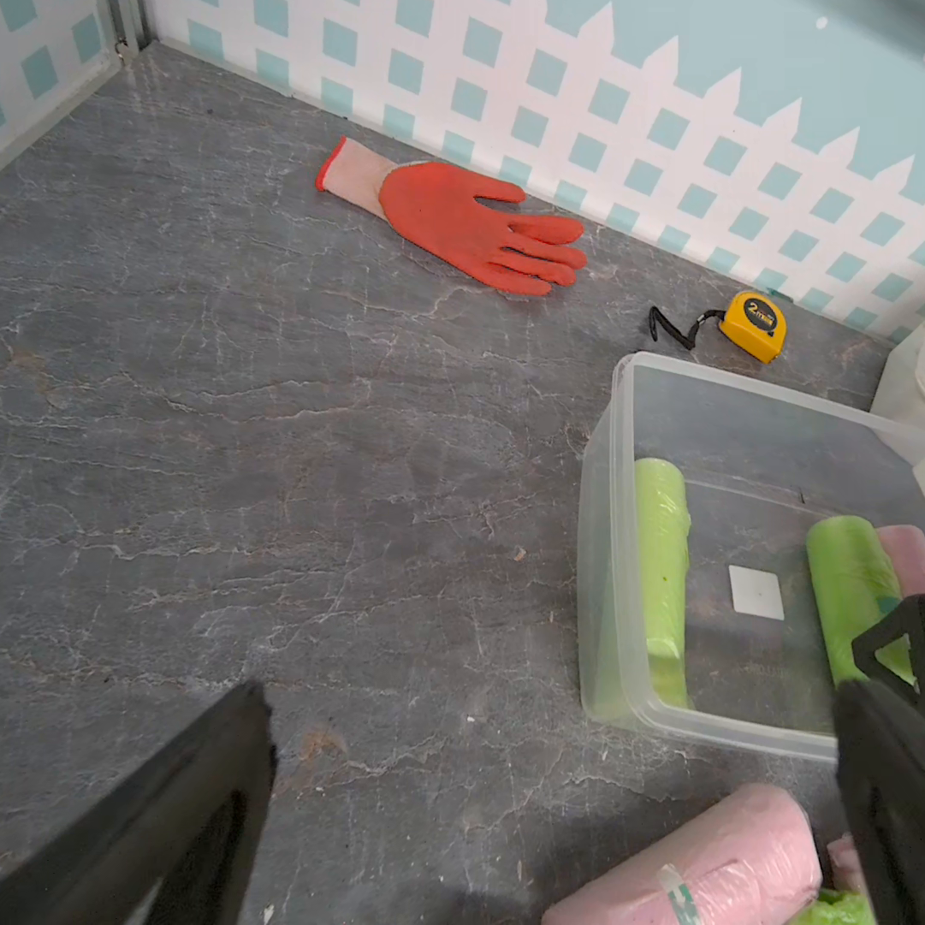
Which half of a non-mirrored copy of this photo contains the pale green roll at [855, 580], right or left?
right
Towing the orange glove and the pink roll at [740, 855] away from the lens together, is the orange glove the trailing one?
no
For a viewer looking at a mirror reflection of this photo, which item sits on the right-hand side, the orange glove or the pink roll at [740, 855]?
the orange glove
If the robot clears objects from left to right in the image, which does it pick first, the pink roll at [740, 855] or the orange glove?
the orange glove
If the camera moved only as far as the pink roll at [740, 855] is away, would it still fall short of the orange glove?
yes
